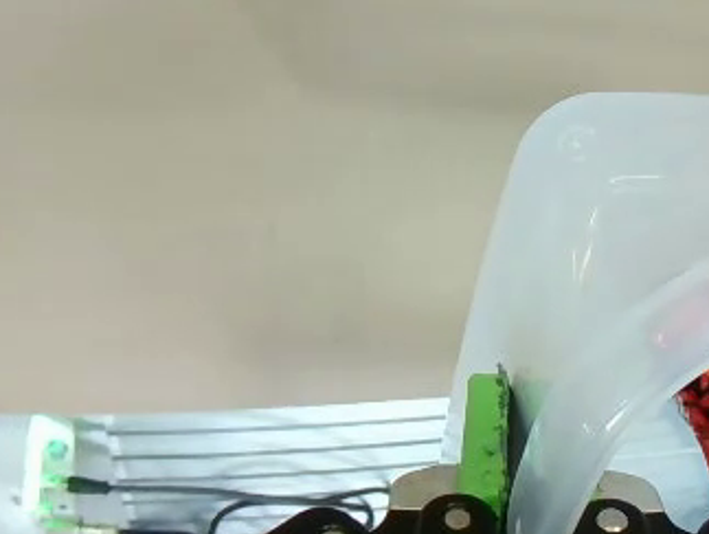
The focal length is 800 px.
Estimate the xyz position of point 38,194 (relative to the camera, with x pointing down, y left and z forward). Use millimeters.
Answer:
(-30, 138, 326)

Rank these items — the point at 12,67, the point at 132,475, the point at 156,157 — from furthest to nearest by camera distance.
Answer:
1. the point at 132,475
2. the point at 156,157
3. the point at 12,67

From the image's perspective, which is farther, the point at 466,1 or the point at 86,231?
the point at 86,231

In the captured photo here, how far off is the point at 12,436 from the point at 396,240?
347 mm

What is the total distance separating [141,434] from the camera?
62.1cm

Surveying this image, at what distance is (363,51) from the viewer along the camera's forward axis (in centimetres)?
30.9

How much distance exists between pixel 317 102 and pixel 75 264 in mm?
134

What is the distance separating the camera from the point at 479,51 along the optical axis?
0.315 metres

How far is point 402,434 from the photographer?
0.671m

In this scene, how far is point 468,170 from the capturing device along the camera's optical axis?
0.349 m

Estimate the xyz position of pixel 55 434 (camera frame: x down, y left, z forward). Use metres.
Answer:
(0.128, 0.232, 0.579)

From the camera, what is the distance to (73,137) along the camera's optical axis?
1.030 feet

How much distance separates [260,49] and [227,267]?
4.15 inches

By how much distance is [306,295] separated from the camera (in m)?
0.379

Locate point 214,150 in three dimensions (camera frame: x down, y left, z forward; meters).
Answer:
(-0.048, 0.059, 0.326)

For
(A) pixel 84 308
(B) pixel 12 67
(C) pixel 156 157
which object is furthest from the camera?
(A) pixel 84 308

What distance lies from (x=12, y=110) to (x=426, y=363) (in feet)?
0.789

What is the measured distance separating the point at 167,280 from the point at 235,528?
1.335 feet

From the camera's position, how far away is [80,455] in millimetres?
600

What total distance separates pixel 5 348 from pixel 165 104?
0.514 ft

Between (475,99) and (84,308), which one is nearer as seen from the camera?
(475,99)

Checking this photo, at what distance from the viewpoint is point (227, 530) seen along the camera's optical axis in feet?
2.279
